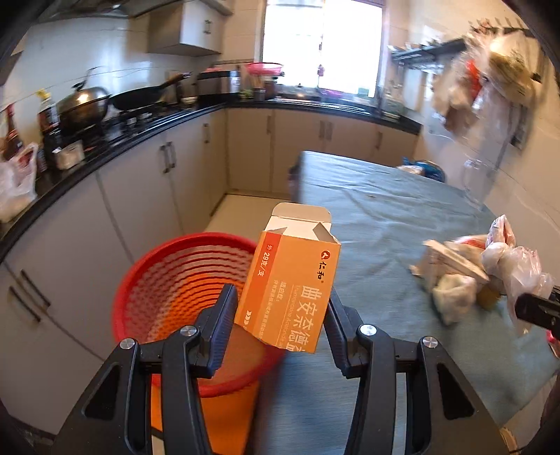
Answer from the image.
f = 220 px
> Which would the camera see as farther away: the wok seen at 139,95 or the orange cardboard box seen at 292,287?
The wok sits farther back.
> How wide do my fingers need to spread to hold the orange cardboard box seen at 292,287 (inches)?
1.7 inches wide.
